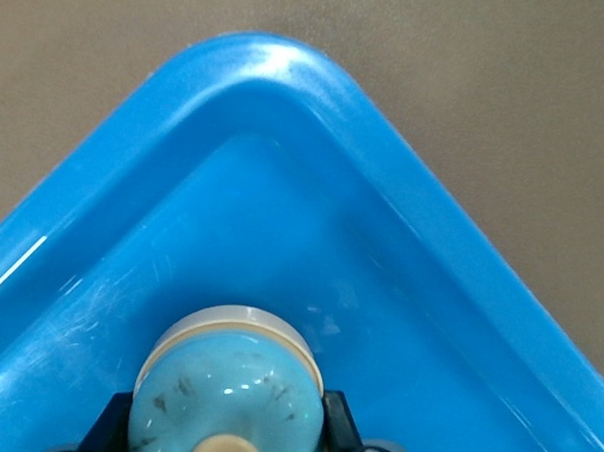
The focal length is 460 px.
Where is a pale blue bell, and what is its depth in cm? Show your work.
Position in the image: (227, 415)
Edges: (129, 416), (324, 416)
Size in pixels = 324 - 129 = 195 px
Physical size ≈ 5.4 cm
Depth = focal length · physical size / size in pixels = 460 · 5.4 / 195 = 12.7 cm
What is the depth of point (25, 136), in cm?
15.5
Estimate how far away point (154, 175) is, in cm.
13.6
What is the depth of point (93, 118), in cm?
15.4
